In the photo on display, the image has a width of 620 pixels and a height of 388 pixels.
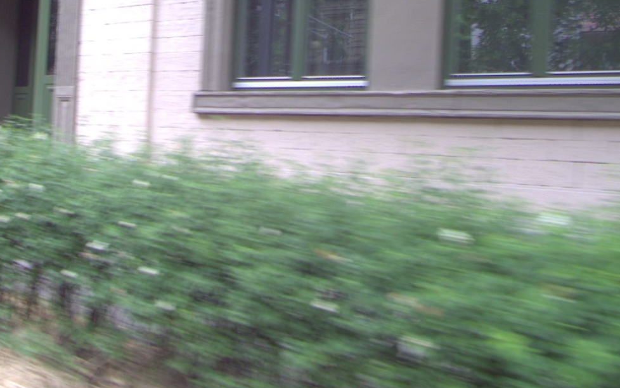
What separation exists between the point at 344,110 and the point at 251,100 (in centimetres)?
86

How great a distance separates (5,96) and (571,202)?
7.31 m

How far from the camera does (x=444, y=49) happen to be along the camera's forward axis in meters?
5.07

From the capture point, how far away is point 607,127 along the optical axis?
458 cm

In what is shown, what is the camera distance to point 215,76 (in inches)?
223

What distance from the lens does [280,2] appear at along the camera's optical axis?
6.11 m

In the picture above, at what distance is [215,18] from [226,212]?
376cm

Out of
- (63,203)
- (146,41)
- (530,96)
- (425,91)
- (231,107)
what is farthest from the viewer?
(146,41)

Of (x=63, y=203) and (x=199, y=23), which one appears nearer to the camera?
(x=63, y=203)

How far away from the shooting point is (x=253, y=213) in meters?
2.11

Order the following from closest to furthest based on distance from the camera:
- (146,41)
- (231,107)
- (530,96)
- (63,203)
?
(63,203) < (530,96) < (231,107) < (146,41)

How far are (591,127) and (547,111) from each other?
30 centimetres

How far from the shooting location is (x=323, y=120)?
5.28m

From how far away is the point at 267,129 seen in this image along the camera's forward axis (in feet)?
18.0

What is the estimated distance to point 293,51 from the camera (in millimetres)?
5612

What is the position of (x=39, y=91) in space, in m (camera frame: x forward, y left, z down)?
(6.92, 3.17, -1.15)

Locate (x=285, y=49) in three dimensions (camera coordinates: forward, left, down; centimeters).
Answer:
(602, 24, -134)

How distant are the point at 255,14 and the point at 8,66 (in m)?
4.40

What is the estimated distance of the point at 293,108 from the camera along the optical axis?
5306 mm

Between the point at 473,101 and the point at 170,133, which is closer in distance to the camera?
the point at 473,101

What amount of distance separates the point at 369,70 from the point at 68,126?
10.7 feet

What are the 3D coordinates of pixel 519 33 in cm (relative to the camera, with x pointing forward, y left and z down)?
(522, -164, -123)

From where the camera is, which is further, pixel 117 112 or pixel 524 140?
pixel 117 112
